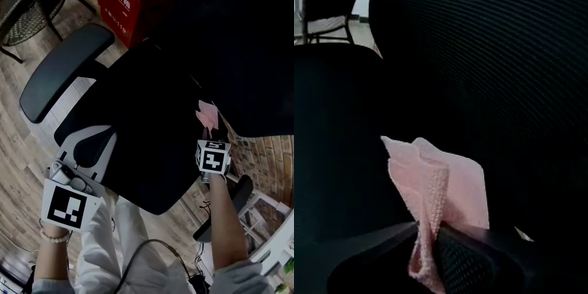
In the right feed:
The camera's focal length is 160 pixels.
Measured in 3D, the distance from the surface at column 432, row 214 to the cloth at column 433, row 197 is 0.012 meters.
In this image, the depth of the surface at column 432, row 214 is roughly 0.102 meters.
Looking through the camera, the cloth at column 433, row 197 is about 0.103 meters away.
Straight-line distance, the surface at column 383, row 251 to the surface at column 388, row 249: 0.004 meters.
